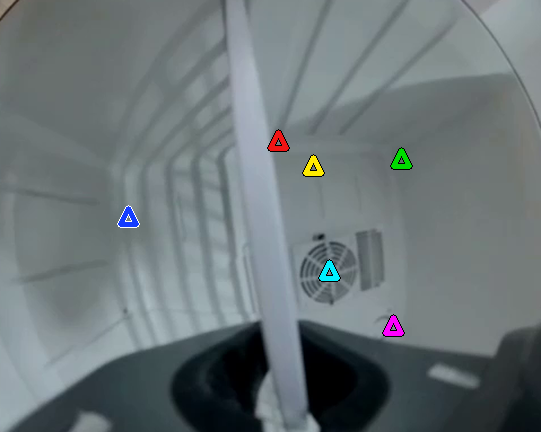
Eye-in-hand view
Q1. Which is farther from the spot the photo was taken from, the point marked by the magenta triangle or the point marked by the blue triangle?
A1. point marked by the magenta triangle

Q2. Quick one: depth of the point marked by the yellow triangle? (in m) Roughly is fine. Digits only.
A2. 0.21

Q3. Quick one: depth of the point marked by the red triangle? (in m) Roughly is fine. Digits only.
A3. 0.20

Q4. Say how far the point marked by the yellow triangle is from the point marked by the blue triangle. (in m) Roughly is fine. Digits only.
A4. 0.24

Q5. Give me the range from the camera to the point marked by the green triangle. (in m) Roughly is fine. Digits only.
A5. 0.20

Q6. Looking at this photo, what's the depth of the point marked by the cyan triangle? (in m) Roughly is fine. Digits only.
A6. 0.20

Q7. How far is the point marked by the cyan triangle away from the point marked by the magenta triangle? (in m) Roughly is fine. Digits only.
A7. 0.17

